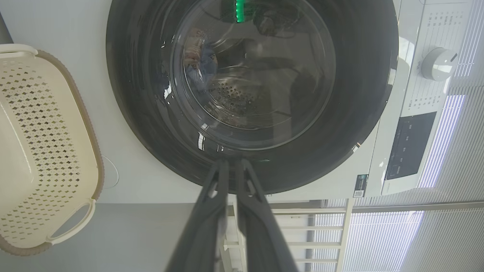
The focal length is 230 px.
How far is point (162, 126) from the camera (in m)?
0.452
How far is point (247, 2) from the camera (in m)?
0.377
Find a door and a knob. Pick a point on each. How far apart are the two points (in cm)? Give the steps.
Door: at (137, 100), depth ≈ 42.3 cm
Knob: at (437, 64), depth ≈ 38.6 cm
Difference across the image ≈ 53.0 cm
Depth difference = 42.3 − 38.6 = 3.7 cm
Straight-line distance = √(difference across the image² + depth difference²) = √(53.0² + 3.7²) = 53.1 cm
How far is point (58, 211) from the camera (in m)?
0.421
